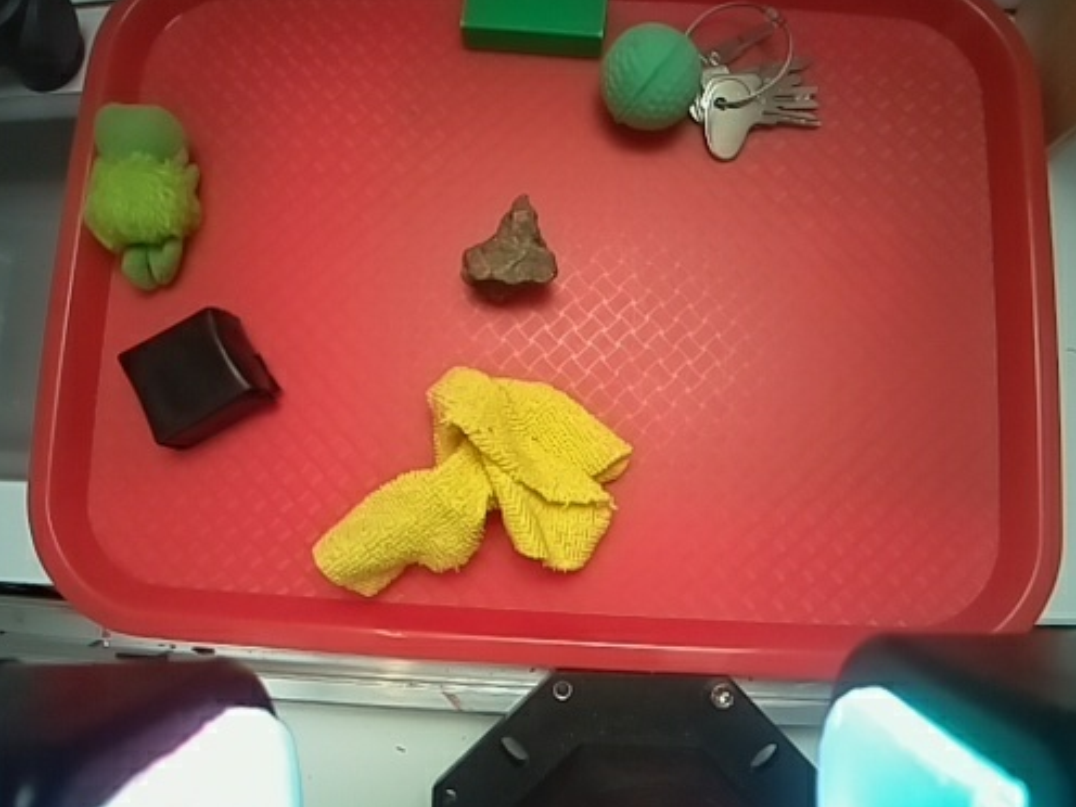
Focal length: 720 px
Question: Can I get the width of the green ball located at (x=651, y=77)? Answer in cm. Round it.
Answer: 4 cm

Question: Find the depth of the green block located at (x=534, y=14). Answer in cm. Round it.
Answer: 30 cm

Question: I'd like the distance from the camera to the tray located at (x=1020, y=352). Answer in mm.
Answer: 281 mm

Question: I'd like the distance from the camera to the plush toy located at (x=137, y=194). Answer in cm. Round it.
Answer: 28 cm

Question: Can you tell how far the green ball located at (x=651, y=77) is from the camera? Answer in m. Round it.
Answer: 0.28 m

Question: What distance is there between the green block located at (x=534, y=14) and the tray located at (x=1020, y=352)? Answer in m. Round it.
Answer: 0.25 m

